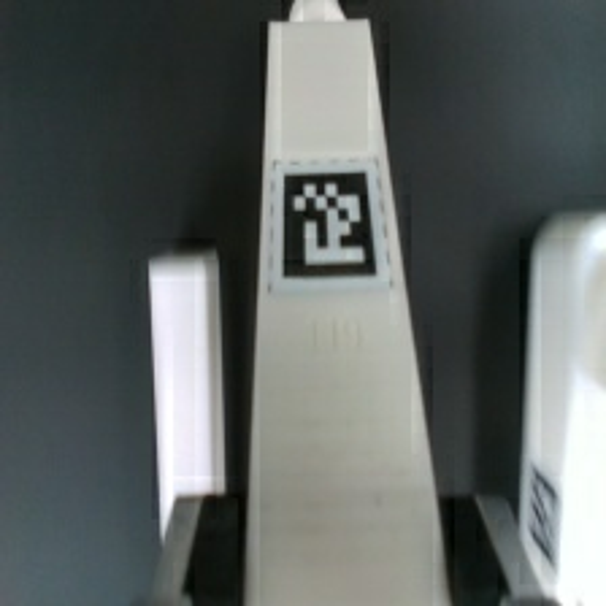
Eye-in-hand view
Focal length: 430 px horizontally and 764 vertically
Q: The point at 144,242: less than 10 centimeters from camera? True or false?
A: false
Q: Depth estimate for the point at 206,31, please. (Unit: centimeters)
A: approx. 18.2 centimeters
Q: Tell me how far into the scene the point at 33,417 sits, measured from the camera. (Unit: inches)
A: approx. 7.6 inches
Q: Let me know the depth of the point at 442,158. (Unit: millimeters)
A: approx. 191 millimeters
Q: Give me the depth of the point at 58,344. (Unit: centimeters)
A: approx. 19.0 centimeters
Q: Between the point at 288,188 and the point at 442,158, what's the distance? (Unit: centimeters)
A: approx. 11.5 centimeters
